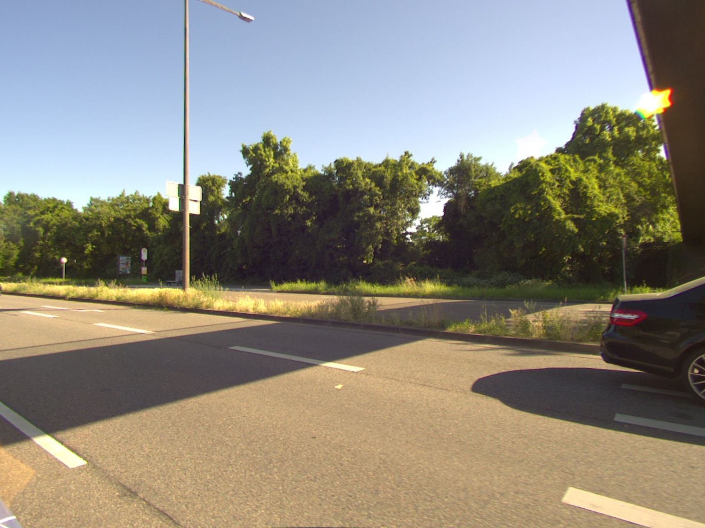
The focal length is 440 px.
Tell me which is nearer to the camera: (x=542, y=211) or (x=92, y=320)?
(x=92, y=320)

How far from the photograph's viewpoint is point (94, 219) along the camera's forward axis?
52.3 m

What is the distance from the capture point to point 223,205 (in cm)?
4736

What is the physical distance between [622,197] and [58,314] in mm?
33782

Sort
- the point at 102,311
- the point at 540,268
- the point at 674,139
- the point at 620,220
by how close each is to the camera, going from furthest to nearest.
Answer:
the point at 540,268 > the point at 620,220 > the point at 674,139 > the point at 102,311

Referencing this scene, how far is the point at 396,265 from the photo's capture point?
33.7 metres

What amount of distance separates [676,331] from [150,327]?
9936 millimetres

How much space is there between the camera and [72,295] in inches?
819

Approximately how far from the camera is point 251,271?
42.1 metres

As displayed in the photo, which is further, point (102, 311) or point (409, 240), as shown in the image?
point (409, 240)

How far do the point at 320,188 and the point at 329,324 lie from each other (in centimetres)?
2858

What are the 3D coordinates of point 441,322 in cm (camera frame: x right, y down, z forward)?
(192, 125, 981)

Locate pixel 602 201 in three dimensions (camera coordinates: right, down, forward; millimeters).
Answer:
(14713, -3588, 27251)

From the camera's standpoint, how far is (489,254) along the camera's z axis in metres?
30.5

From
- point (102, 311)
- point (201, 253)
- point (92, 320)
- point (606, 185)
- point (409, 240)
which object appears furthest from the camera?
point (201, 253)

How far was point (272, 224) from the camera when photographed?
36.4 meters

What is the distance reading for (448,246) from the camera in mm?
36656

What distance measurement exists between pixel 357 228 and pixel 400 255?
956 cm

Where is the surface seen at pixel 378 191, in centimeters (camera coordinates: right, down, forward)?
(186, -517, 3241)

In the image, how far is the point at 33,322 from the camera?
11.4 metres

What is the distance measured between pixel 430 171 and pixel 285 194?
1181 centimetres

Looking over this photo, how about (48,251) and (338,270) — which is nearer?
(338,270)

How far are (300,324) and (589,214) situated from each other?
22.5 m
